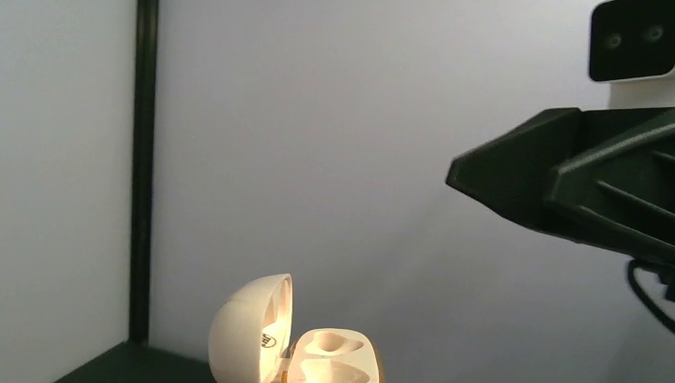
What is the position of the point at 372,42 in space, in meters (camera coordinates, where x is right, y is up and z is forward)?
(0.056, 0.240, 0.653)

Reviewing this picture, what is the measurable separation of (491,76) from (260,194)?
430 millimetres

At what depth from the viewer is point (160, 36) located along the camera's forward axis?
757 millimetres

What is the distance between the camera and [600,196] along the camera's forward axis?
0.15 m

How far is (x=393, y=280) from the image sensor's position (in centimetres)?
68.5

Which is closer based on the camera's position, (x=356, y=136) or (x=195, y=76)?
(x=356, y=136)

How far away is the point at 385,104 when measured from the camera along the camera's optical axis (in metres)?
0.66

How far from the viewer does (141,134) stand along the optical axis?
30.06 inches

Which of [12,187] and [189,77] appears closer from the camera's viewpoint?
[12,187]

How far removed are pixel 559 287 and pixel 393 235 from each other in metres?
0.26

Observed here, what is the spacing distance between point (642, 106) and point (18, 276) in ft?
2.47

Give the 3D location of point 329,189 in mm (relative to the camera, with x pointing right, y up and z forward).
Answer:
(-15, 3, 699)

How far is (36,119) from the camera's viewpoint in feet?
1.91

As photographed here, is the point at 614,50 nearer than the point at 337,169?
Yes

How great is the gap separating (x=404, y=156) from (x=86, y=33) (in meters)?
0.55

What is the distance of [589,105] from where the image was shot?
22.82 inches

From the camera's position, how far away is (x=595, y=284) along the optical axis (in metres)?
0.60

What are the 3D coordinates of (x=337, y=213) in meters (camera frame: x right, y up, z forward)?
(-0.001, -0.038, 0.699)

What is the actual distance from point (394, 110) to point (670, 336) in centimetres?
51.6

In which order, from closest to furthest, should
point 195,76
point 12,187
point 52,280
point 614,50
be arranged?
point 614,50 < point 12,187 < point 52,280 < point 195,76

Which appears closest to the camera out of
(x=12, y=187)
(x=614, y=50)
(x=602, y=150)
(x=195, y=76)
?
(x=602, y=150)

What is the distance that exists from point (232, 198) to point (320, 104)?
24.0cm

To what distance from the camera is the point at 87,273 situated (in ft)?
2.32
